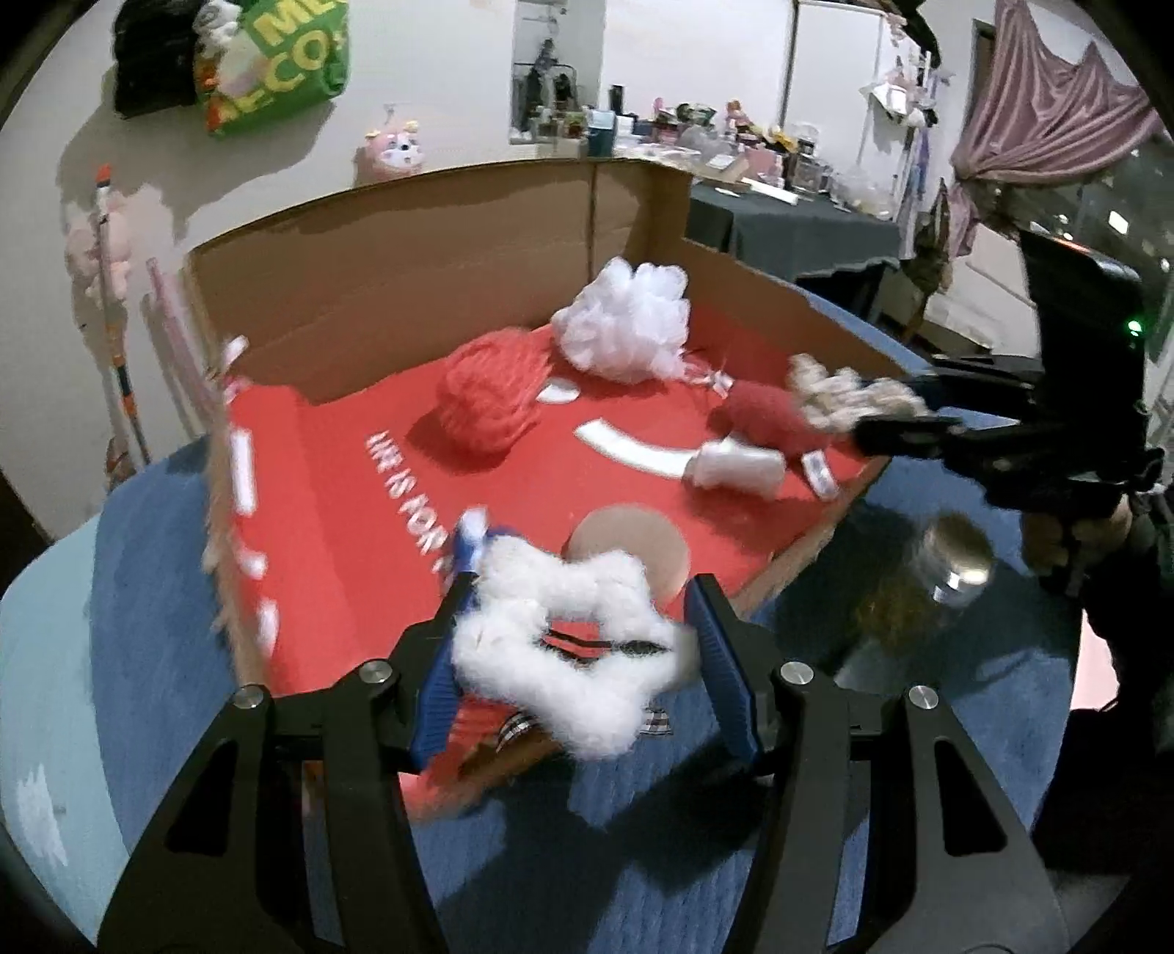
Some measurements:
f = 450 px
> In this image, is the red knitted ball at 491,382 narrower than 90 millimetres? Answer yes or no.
yes
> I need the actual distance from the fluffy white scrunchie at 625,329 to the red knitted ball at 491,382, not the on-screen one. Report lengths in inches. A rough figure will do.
4 inches
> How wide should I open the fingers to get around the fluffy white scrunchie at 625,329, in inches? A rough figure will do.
4 inches
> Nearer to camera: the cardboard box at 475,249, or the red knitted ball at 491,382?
the red knitted ball
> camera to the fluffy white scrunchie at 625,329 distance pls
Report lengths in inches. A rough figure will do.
11 inches
